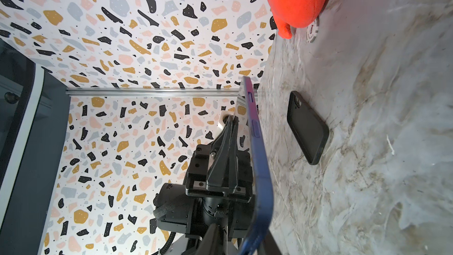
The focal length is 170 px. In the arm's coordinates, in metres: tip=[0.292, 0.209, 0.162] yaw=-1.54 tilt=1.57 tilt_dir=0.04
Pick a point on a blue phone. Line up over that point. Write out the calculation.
Blue phone: pixel (264, 196)
Where the gripper would land: right of the picture
Gap right in the picture ~ 0.036 m, after correcting for the viewing angle (in raw pixels, the point is left of the landing spot)
Gap up in the picture ~ -0.010 m
Picture right, in the arm's axes = (cos(yaw), sin(yaw)) = (cos(-1.54), sin(-1.54)) = (0.031, -1.000)
Picture up, in the arm's axes = (-sin(yaw), cos(yaw)) = (1.000, 0.031)
Move = gap right * picture right + gap up * picture up = 0.036 * (0.031, -1.000) + (-0.010) * (1.000, 0.031) = (-0.009, -0.036) m
New position = tip + move = (0.292, 0.209) + (-0.009, -0.036) = (0.283, 0.173) m
Distance to move = sqrt((-0.009)**2 + (-0.036)**2) = 0.037 m
Lined up before the move (within 0.02 m)? 0.037 >= 0.02, so no
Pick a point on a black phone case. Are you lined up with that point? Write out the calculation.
Black phone case: pixel (309, 126)
Where the gripper would land: right of the picture
Gap right in the picture ~ -0.037 m
Gap up in the picture ~ 0.221 m
Picture right, in the arm's axes = (cos(yaw), sin(yaw)) = (cos(-1.54), sin(-1.54)) = (0.031, -1.000)
Picture up, in the arm's axes = (-sin(yaw), cos(yaw)) = (1.000, 0.031)
Move = gap right * picture right + gap up * picture up = -0.037 * (0.031, -1.000) + 0.221 * (1.000, 0.031) = (0.220, 0.044) m
New position = tip + move = (0.292, 0.209) + (0.220, 0.044) = (0.512, 0.253) m
Distance to move = sqrt(0.220**2 + 0.044**2) = 0.224 m
Lined up (within 0.02 m)? 0.224 >= 0.02, so no
